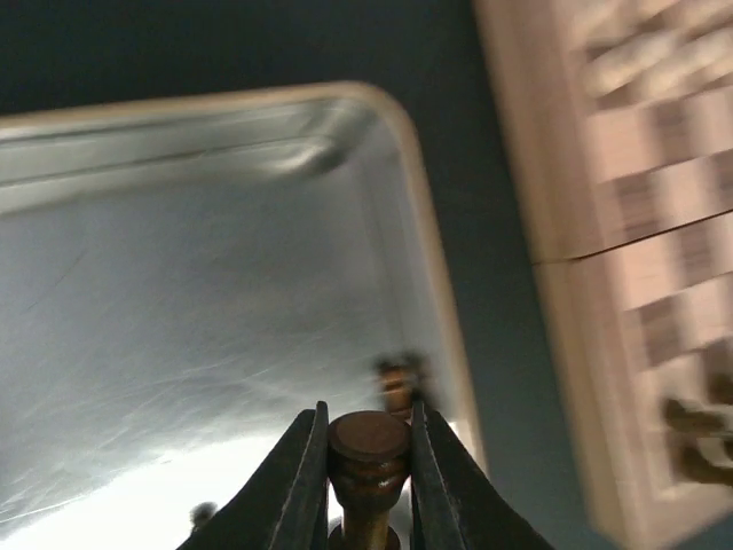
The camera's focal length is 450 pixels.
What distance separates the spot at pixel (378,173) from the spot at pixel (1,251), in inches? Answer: The 3D distance between the spot at pixel (378,173) and the spot at pixel (1,251) comes to 5 inches.
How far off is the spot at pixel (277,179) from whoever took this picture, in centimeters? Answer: Looking through the camera, the spot at pixel (277,179) is about 17 centimeters away.
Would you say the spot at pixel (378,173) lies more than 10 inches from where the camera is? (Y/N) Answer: N
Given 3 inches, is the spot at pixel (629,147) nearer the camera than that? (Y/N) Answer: N
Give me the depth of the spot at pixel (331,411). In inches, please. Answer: The camera sees the spot at pixel (331,411) at a depth of 7 inches.
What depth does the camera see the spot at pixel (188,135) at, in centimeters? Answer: In this image, the depth of the spot at pixel (188,135) is roughly 14 centimeters.
